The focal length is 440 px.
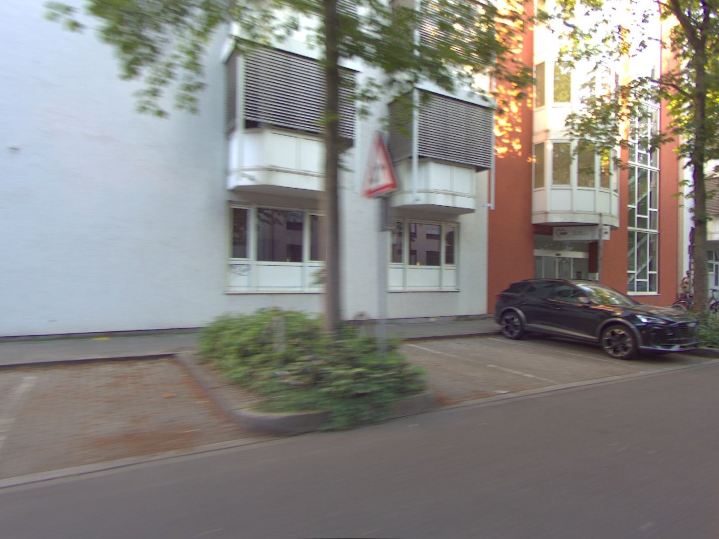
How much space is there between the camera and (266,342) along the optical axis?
5423 mm

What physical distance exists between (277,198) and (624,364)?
8243 mm

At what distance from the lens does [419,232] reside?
17.3m

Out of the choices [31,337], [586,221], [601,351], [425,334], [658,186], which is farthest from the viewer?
[658,186]

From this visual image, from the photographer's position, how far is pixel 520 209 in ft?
53.4

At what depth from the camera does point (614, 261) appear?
63.4ft

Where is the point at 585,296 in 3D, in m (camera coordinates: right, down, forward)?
(4.96, 0.58, 9.81)

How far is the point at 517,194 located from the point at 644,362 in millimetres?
8907

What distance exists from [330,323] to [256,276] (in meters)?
6.01

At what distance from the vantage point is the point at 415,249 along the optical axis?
17.4 meters

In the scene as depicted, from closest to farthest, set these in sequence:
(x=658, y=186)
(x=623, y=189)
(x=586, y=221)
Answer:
(x=586, y=221)
(x=623, y=189)
(x=658, y=186)

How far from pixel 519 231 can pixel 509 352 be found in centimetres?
838

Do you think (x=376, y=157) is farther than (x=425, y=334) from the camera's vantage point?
No

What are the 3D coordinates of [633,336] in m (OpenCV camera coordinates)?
(5.41, 1.27, 8.82)

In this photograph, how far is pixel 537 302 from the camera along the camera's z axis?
34.7 feet

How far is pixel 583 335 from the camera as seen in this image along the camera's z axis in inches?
380

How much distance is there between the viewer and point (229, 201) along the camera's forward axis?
10.6 meters

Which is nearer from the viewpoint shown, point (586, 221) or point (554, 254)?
point (586, 221)

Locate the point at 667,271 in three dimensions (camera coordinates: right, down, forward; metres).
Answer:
(14.98, 0.12, 21.79)

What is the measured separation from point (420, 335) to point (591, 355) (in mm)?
3582

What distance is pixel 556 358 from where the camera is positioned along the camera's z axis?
840 centimetres

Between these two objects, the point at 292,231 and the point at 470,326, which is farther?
the point at 292,231

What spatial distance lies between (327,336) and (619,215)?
1874cm
